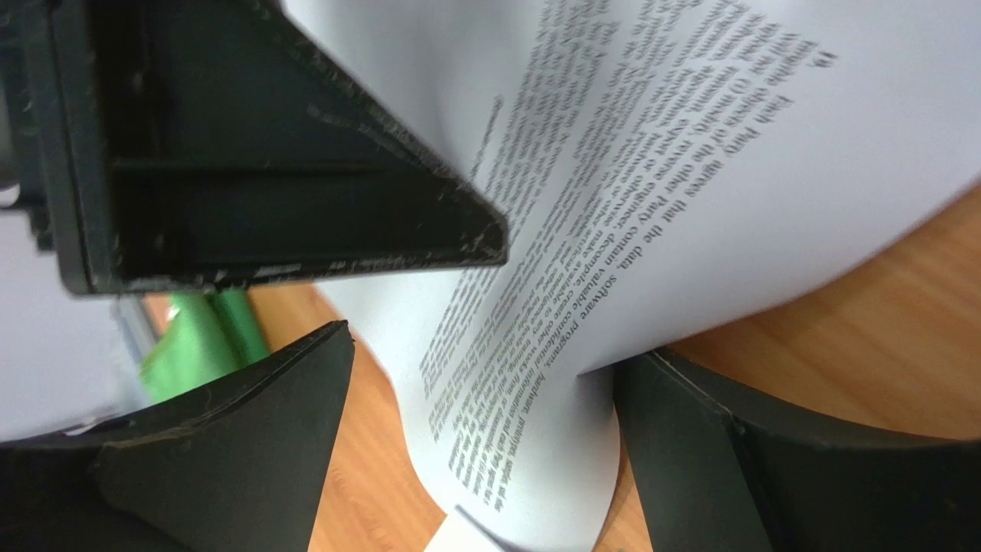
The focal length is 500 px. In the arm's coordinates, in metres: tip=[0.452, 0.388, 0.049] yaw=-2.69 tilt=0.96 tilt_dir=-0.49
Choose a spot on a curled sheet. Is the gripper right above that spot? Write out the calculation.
Curled sheet: pixel (644, 150)
Where the gripper would land: (528, 316)
Error right in the image ≈ 0.039 m
Error up in the image ≈ 0.052 m
Image right, in the arm's axes = (cos(yaw), sin(yaw)) = (cos(-2.69), sin(-2.69)) = (-0.900, -0.436)
Image up, in the arm's axes = (-sin(yaw), cos(yaw)) = (0.436, -0.900)
Move = error right * image right + error up * image up = 0.039 * (-0.900, -0.436) + 0.052 * (0.436, -0.900) = (-0.012, -0.064) m
New position = tip + move = (0.452, 0.388) + (-0.012, -0.064) = (0.440, 0.324) m
Distance to move = sqrt((-0.012)^2 + (-0.064)^2) = 0.065 m
Lined up (within 0.02 m)? 0.065 >= 0.02, so no
